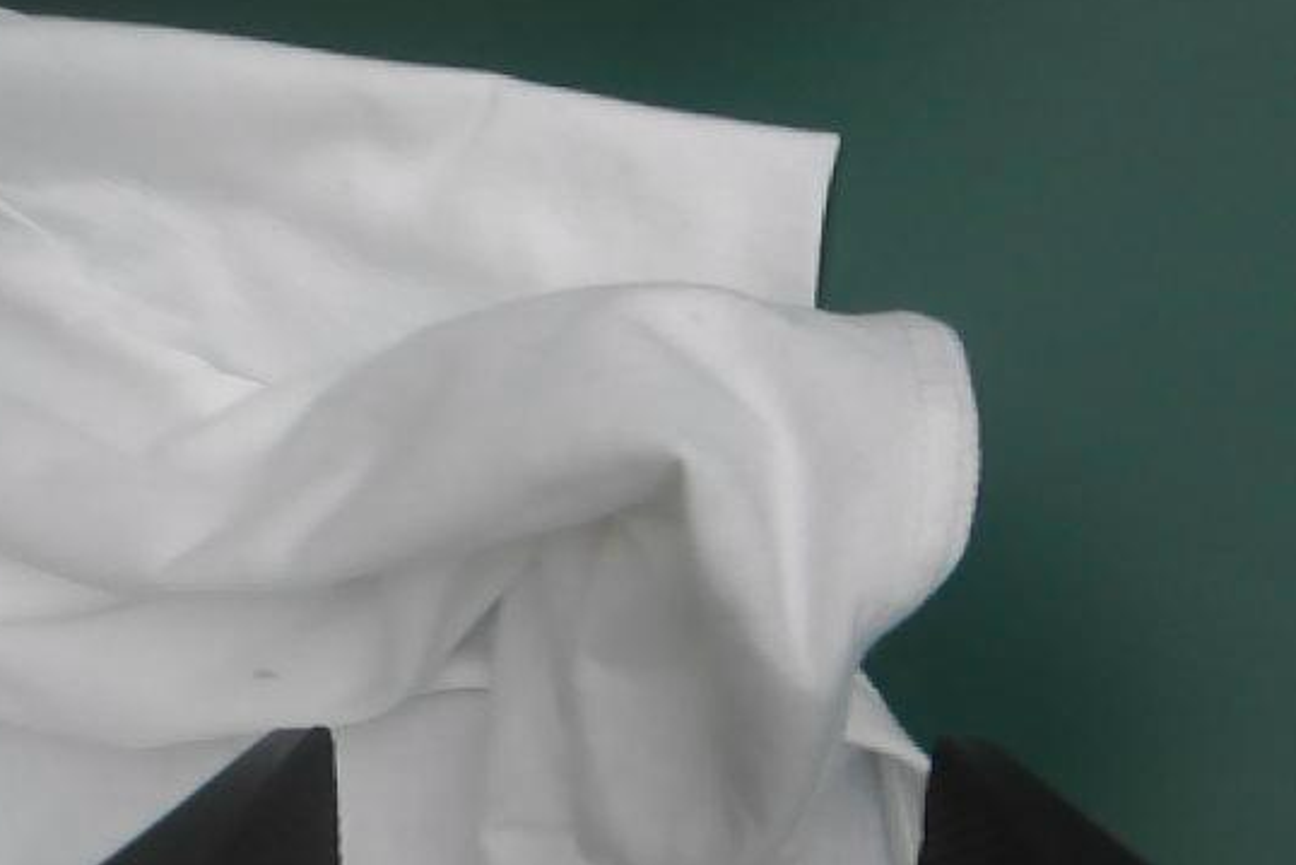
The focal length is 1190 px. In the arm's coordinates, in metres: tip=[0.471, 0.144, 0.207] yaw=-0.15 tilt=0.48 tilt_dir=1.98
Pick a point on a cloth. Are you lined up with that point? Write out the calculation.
Cloth: pixel (567, 608)
Where the gripper would land: (781, 690)
Offset right in the image ≈ -0.040 m
Offset up in the image ≈ 0.016 m
Image right, in the arm's axes = (cos(yaw), sin(yaw)) = (cos(-0.15), sin(-0.15)) = (0.989, -0.149)
Image up, in the arm's axes = (-sin(yaw), cos(yaw)) = (0.149, 0.989)
Move = offset right × image right + offset up × image up = -0.040 × (0.989, -0.149) + 0.016 × (0.149, 0.989) = (-0.037, 0.022) m
Target = tip + move = (0.471, 0.144) + (-0.037, 0.022) = (0.434, 0.166) m
Distance to move = √((-0.037)² + 0.022²) = 0.043 m
Lined up (within 0.02 m)? 0.043 ≥ 0.02, so no
